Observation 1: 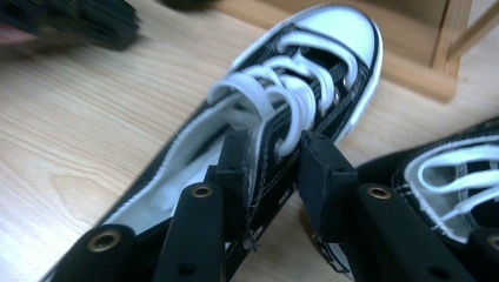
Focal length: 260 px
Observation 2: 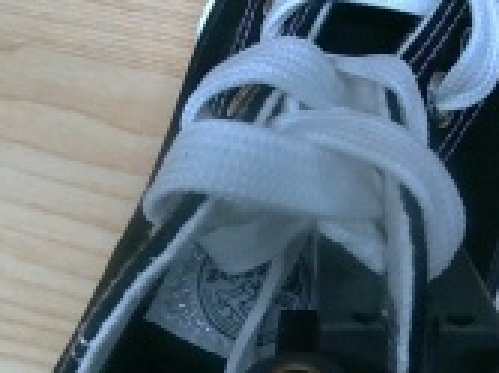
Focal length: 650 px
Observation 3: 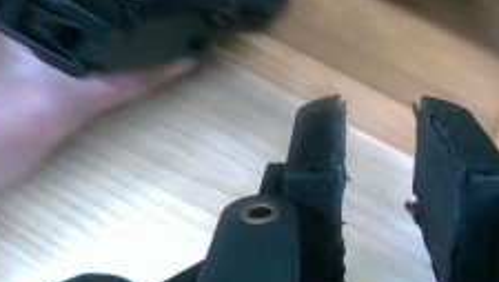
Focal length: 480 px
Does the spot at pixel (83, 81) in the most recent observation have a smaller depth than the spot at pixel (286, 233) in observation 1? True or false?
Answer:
False
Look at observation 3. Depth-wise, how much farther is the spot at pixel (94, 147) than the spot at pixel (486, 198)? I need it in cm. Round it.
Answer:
Around 19 centimeters
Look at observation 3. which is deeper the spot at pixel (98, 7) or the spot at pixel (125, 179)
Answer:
The spot at pixel (125, 179)
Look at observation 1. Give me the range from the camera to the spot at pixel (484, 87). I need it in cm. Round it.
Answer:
Around 21 centimeters
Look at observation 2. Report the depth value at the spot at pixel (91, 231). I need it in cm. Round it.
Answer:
Around 17 centimeters
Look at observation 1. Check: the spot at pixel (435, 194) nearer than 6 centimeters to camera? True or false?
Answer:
False
